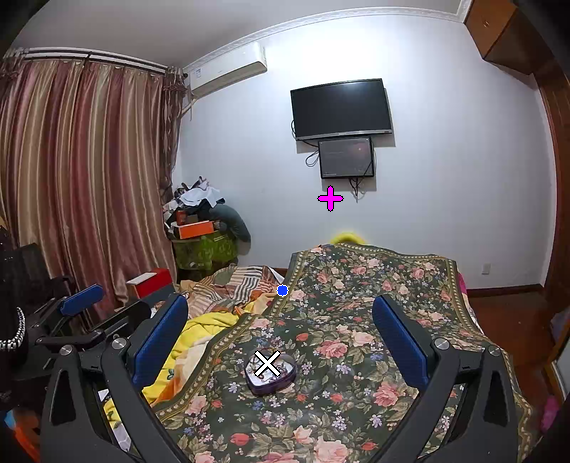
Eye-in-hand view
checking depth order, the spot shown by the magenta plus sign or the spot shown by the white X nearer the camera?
The spot shown by the white X is closer.
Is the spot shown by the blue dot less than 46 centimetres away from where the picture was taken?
No.
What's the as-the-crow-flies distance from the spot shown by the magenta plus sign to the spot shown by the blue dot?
That's roughly 103.3 centimetres.
